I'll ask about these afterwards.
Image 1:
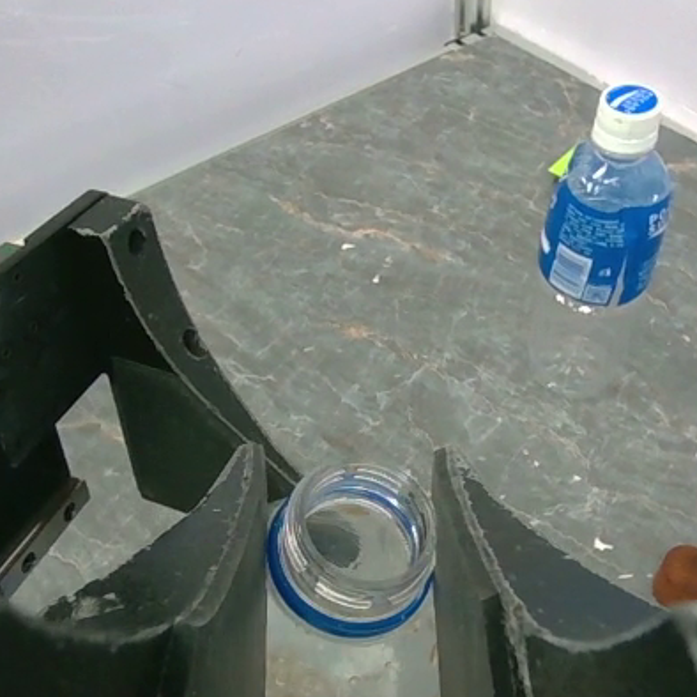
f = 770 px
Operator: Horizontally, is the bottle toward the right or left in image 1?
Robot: right
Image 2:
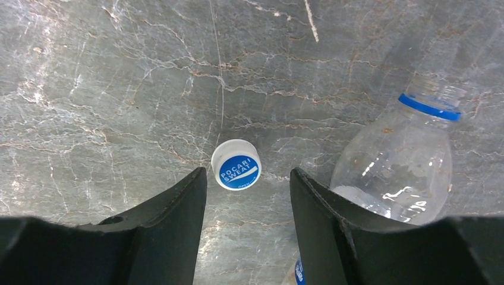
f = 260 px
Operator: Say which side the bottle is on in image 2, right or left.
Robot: right
